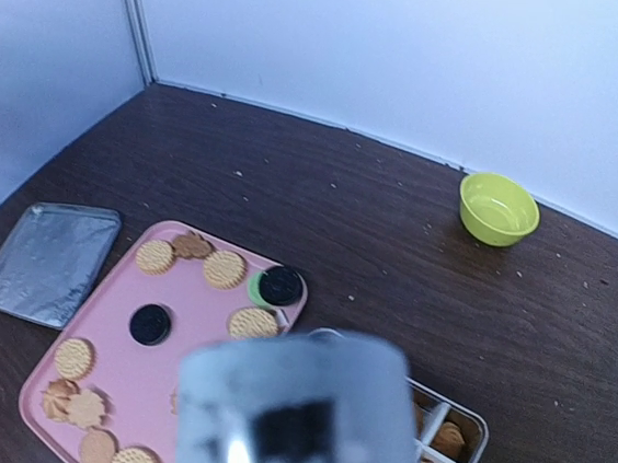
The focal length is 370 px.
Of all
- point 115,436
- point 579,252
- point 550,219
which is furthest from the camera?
point 550,219

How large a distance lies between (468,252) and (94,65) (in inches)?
30.18

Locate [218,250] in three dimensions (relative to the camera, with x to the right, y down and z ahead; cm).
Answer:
(-10.8, 2.2, 43.7)

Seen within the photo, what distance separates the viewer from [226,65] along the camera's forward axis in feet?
2.158

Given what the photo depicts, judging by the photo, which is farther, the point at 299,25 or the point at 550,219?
the point at 299,25

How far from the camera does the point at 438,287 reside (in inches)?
16.25

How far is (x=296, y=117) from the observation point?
2.075 feet

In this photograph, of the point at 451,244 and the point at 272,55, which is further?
the point at 272,55

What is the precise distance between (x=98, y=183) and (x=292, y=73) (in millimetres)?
373

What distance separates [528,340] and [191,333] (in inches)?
14.79

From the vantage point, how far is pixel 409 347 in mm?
364

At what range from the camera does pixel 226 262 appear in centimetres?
41.3

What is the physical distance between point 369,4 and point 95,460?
64.5 cm

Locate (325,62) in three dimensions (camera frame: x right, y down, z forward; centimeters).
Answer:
(2.8, -27.5, 56.4)

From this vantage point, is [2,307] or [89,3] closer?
[2,307]

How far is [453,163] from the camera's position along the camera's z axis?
1.912 feet

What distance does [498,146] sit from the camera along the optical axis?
0.518 metres

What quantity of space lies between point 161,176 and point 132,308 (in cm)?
22.6

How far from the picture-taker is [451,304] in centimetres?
39.8

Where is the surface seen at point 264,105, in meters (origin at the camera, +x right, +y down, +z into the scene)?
(-0.083, -0.238, 0.674)

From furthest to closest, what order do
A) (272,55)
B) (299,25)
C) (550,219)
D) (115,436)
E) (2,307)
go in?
(272,55) > (299,25) > (550,219) > (2,307) > (115,436)

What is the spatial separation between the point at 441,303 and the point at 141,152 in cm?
50.7

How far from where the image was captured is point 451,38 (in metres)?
0.443
